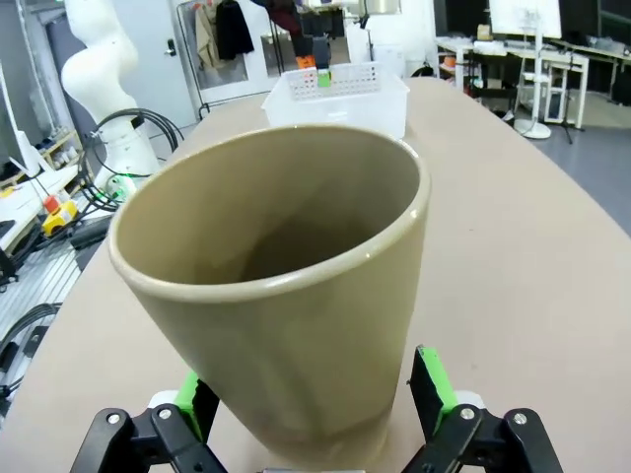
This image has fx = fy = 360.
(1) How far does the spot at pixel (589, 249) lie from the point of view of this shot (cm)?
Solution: Its depth is about 26.4 cm.
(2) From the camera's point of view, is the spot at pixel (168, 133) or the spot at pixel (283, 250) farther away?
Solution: It's the spot at pixel (168, 133).
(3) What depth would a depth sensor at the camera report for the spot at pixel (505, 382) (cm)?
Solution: Approximately 19.0 cm.
